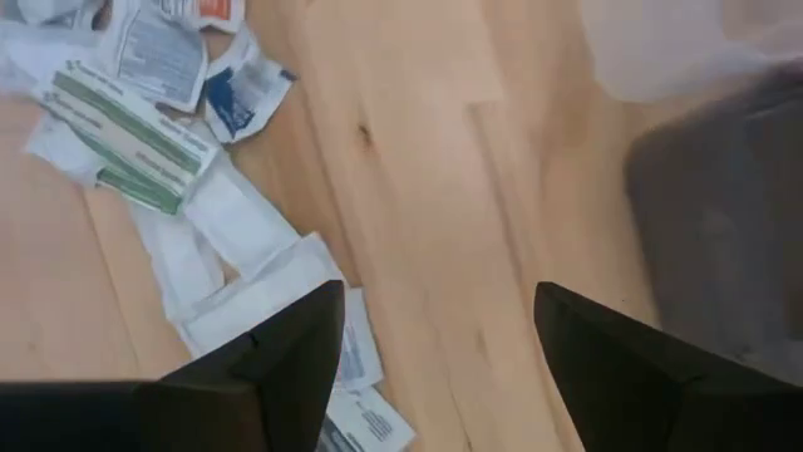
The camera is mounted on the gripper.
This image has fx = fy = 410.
> Measure the width of the small white packet seen at [249, 82] from the image.
(a) 0.8 inches
(b) 1.5 inches
(c) 0.4 inches
(b) 1.5 inches
